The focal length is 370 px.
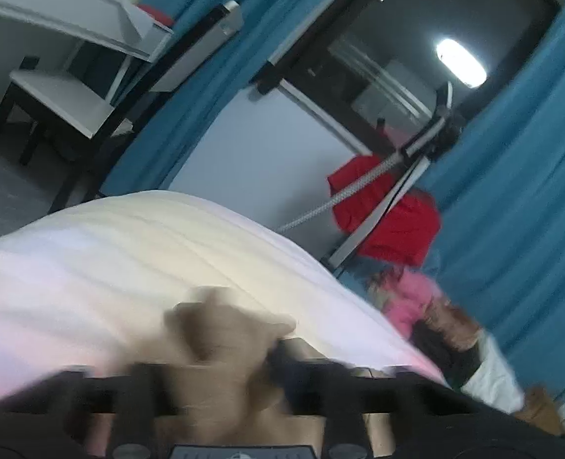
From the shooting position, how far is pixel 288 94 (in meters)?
1.47

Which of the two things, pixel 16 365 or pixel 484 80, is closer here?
pixel 16 365

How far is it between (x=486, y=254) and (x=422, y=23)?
1075mm

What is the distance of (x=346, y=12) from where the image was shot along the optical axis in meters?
1.47

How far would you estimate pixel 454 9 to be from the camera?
1408 millimetres

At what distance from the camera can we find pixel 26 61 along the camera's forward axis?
110.2cm

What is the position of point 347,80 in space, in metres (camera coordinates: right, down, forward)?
(0.300, -0.670, 1.564)

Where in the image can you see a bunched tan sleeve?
[223, 333]

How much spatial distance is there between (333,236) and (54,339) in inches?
51.78

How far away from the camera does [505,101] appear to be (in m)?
1.26

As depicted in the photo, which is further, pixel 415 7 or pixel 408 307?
pixel 415 7

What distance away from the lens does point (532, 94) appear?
1.26m

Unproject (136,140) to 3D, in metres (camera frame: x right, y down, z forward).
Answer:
(-0.587, -0.373, 1.409)

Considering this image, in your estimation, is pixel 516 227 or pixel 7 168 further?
pixel 516 227

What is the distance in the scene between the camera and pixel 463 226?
141.8 centimetres

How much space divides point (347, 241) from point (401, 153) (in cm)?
29.2

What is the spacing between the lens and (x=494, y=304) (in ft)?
4.92

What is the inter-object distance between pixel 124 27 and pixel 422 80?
4.064ft
